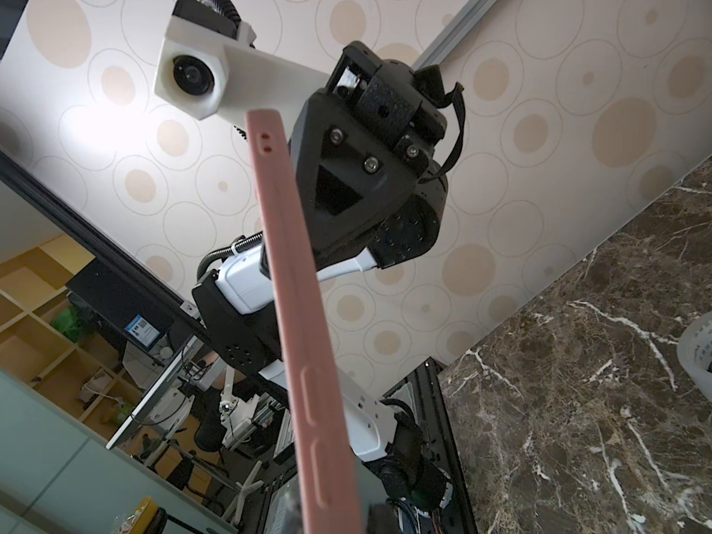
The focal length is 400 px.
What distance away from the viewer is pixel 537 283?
81.7 cm

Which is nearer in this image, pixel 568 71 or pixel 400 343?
pixel 568 71

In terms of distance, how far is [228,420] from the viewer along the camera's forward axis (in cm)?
147.3

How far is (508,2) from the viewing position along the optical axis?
0.657 m

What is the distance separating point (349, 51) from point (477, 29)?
0.559 m

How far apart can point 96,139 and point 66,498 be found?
273.5 centimetres

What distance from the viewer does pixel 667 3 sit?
658 mm

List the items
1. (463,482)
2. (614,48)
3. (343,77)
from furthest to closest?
(614,48)
(463,482)
(343,77)

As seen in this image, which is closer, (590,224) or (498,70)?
(498,70)

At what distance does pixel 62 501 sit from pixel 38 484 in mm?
177

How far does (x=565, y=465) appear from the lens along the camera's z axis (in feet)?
1.612

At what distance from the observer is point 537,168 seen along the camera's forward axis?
74.3 centimetres

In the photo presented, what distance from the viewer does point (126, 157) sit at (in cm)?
74.0

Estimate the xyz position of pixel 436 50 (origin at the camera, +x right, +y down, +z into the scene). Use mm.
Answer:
(125, -312, 657)

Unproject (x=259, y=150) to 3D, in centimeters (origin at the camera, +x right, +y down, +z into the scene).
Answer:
(-2.5, -2.8, 10.7)

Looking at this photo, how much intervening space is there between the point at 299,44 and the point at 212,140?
0.214m

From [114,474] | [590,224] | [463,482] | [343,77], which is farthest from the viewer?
[114,474]

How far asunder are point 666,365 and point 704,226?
0.226 metres

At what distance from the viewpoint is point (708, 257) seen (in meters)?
0.546

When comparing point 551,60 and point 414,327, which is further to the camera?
point 414,327

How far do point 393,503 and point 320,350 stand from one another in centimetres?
65.2

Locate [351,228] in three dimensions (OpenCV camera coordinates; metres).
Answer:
(-0.002, -0.016, 0.189)

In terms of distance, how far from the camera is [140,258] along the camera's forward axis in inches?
31.75
